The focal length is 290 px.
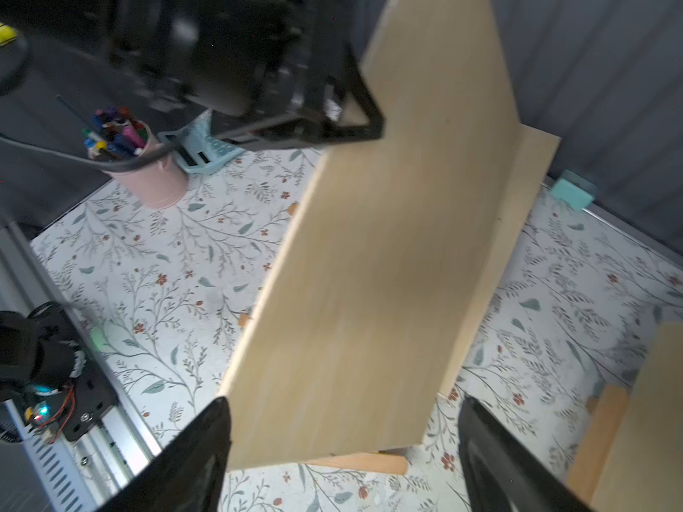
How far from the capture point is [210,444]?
0.243ft

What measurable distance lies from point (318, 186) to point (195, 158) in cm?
47.7

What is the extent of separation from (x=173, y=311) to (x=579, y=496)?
0.58 meters

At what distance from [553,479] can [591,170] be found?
23.19 inches

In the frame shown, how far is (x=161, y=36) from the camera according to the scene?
0.10 metres

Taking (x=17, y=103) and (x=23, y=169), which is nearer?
(x=17, y=103)

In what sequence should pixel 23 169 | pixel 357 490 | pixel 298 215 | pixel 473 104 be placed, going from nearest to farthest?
pixel 298 215
pixel 473 104
pixel 357 490
pixel 23 169

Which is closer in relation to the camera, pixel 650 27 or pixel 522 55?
pixel 650 27

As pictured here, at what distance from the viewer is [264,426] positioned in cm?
17.7

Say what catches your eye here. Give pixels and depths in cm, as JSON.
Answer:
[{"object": "teal block", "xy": [573, 192], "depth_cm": 47.5}, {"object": "teal tray", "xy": [204, 151], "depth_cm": 56.5}]

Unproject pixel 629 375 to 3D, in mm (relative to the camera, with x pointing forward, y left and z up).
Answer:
(398, -407, -157)

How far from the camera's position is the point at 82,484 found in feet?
1.28

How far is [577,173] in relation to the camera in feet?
1.63

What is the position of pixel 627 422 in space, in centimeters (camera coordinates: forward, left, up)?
(33.4, -33.9, -18.4)

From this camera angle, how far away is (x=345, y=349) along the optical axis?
222mm

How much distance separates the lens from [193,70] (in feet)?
0.38

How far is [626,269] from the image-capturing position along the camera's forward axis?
17.75 inches

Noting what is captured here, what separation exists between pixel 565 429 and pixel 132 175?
0.72 meters
